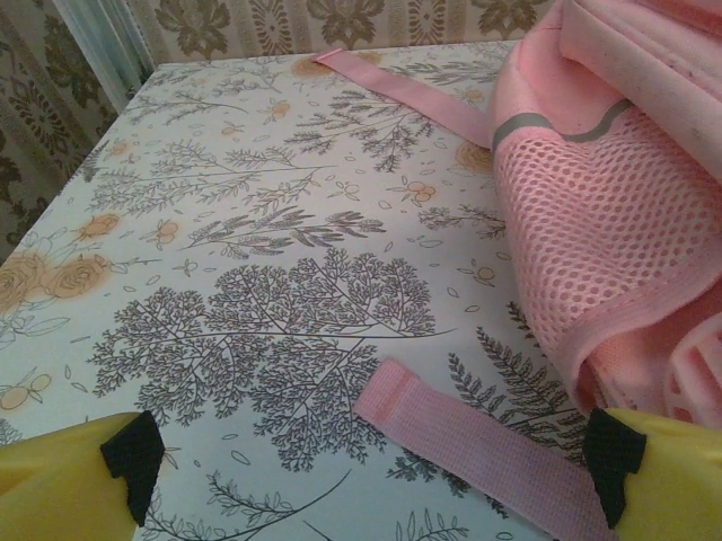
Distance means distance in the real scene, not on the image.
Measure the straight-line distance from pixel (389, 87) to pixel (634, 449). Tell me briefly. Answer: Approximately 30.2 centimetres.
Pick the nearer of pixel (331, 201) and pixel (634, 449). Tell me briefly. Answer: Going with pixel (634, 449).
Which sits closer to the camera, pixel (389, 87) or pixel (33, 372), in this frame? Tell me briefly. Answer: Pixel (33, 372).
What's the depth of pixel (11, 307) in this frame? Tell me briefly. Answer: Roughly 22.4 centimetres from the viewpoint.
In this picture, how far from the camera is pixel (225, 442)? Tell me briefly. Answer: 16.8 centimetres.
